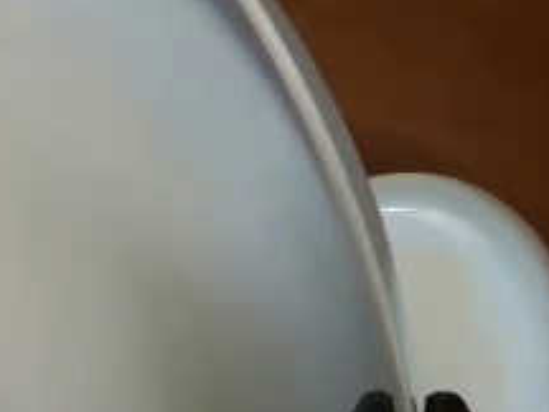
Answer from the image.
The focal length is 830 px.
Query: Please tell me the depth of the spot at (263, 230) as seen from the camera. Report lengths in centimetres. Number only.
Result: 11.3
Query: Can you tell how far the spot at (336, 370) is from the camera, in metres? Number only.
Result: 0.109
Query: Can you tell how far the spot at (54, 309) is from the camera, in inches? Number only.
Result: 5.4
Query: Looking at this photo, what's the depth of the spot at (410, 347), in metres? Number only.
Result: 0.370
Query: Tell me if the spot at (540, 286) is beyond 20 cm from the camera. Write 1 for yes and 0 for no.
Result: 1
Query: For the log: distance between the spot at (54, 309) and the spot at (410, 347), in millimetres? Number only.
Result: 256
